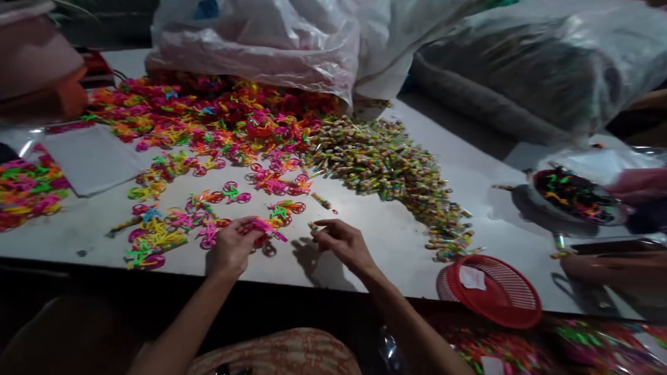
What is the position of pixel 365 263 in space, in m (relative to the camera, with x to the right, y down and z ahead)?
(0.042, 0.149, 0.296)

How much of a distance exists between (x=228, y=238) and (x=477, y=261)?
48.3 cm

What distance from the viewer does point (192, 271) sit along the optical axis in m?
0.287

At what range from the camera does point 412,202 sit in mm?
527

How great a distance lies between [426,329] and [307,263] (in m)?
0.194

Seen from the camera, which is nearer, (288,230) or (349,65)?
(288,230)

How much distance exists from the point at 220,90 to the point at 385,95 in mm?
499

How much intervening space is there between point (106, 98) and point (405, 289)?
0.987 meters

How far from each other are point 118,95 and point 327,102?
0.645m

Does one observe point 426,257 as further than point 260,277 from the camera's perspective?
Yes

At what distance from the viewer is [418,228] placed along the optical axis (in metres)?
0.492

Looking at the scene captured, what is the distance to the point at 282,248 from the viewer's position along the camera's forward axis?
36.1 cm

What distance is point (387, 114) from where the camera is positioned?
784 millimetres

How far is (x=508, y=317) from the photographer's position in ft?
1.178

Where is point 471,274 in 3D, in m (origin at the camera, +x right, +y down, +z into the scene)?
(0.259, 0.228, 0.445)

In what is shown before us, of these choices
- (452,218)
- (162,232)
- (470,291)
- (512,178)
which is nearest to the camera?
(162,232)

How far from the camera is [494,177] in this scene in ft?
2.233

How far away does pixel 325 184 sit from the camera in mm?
490

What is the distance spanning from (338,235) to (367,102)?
0.709m

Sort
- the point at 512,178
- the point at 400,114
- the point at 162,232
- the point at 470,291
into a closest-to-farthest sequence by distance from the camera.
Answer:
1. the point at 162,232
2. the point at 470,291
3. the point at 512,178
4. the point at 400,114

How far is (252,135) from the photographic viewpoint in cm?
50.2

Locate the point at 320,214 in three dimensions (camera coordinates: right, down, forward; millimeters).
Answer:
(-33, 82, 432)

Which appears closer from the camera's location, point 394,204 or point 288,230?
point 288,230
